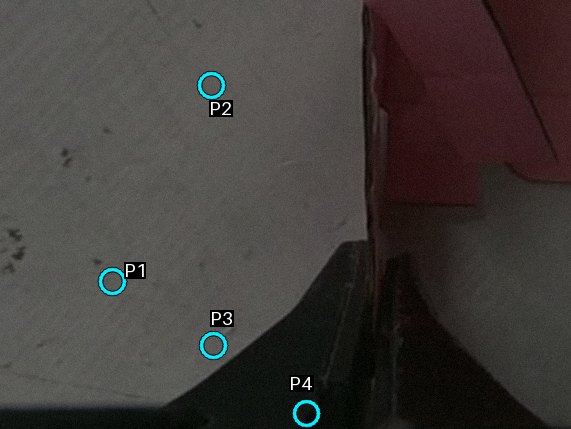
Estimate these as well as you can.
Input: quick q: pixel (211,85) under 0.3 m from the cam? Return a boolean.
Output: True
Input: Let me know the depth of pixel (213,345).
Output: 0.192 m
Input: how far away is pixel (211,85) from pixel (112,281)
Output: 0.053 m
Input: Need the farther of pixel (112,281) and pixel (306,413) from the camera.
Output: Pixel (112,281)
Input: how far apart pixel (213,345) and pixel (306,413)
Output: 0.117 m
